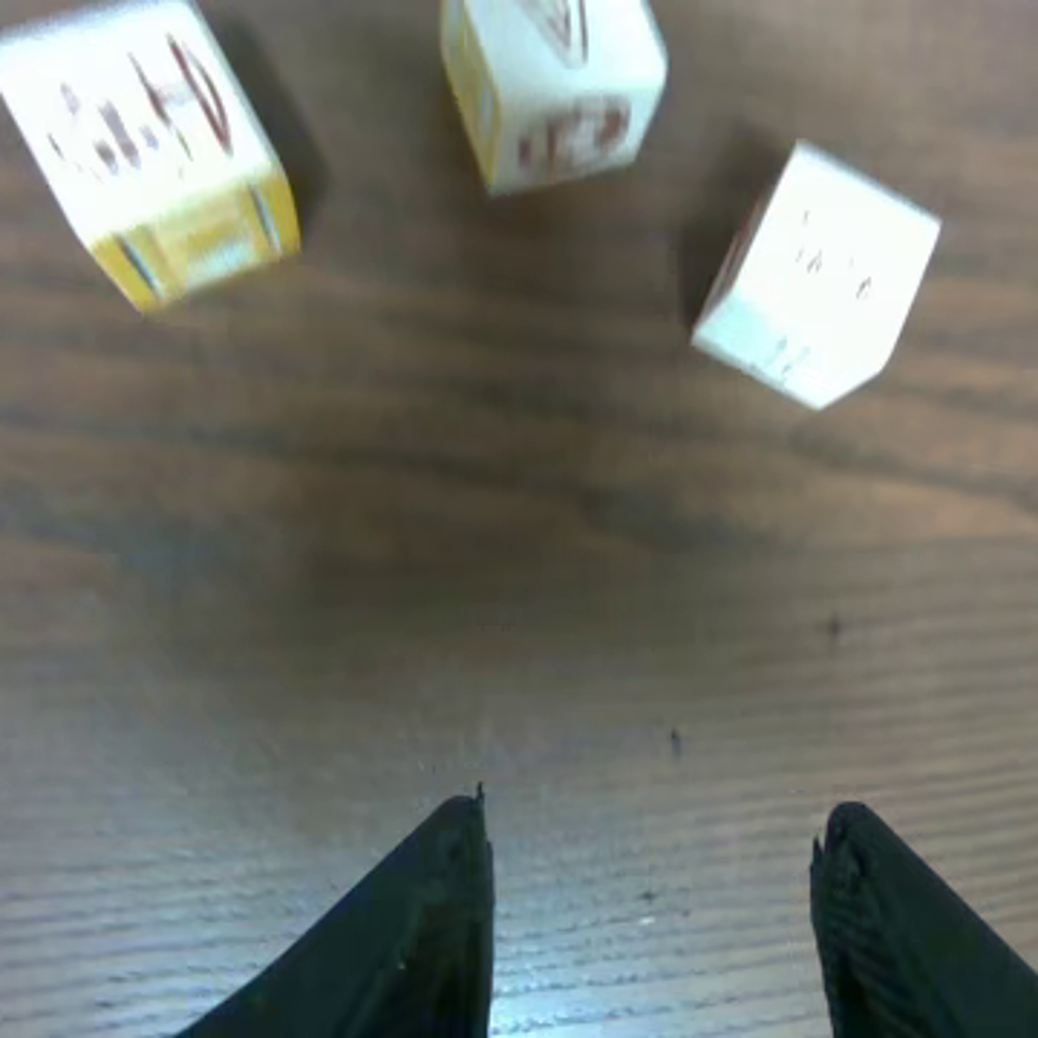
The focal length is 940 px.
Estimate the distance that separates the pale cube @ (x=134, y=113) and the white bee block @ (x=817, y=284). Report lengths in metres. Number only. 0.108
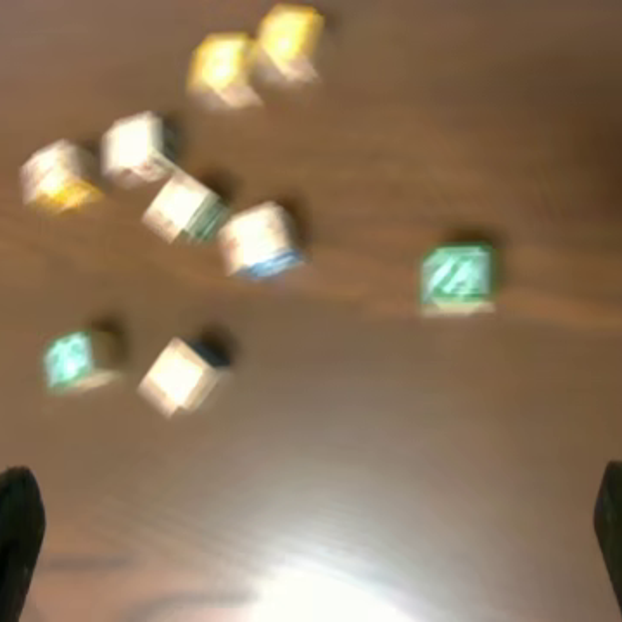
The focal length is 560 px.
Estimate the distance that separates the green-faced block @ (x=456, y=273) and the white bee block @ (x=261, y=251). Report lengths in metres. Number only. 0.112
